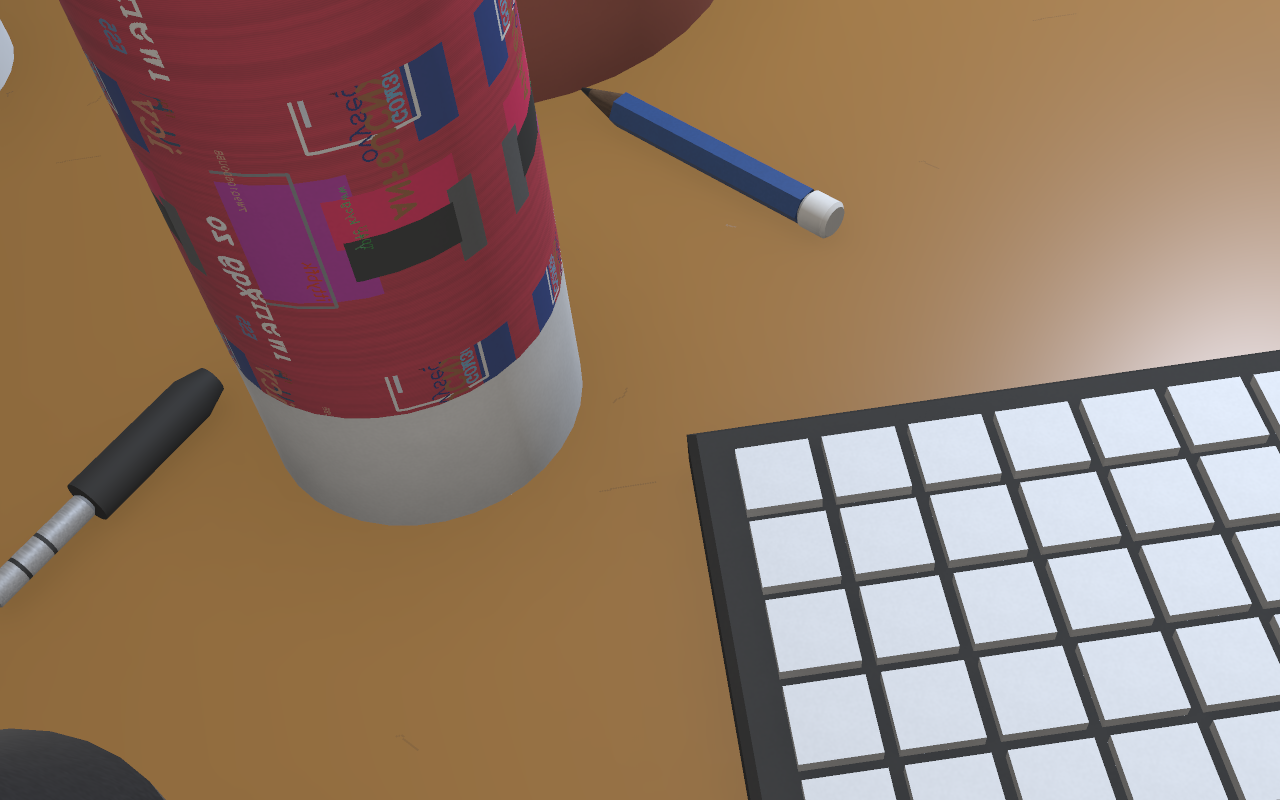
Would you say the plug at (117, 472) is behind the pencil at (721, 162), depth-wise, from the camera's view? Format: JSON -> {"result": false}
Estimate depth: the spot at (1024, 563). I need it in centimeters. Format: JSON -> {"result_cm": 27.5}
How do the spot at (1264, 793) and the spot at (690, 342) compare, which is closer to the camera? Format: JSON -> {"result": "spot at (1264, 793)"}
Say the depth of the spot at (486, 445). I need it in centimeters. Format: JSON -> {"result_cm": 29.9}
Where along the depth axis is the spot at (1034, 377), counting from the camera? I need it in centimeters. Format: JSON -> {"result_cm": 32.5}
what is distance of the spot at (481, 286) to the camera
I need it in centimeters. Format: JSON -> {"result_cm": 26.7}
